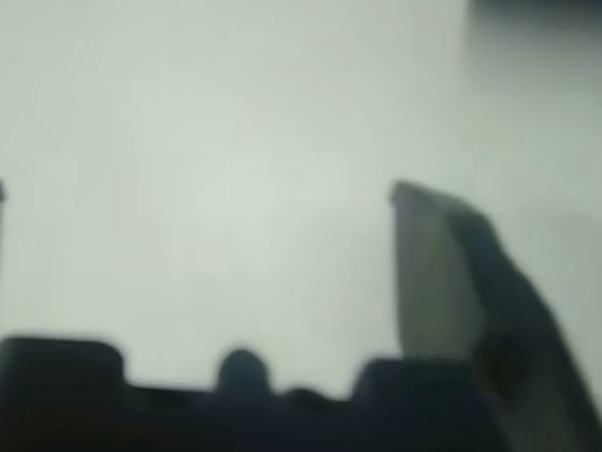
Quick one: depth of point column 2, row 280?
Looks like 8.3 inches.
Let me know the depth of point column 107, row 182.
I'd say 8.4 inches.
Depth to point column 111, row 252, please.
Point column 111, row 252 sits about 7.9 inches away.
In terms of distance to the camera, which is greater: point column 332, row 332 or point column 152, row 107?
Point column 152, row 107 is the farther one.
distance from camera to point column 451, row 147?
7.0 inches.
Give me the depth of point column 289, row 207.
Its depth is about 7.3 inches.
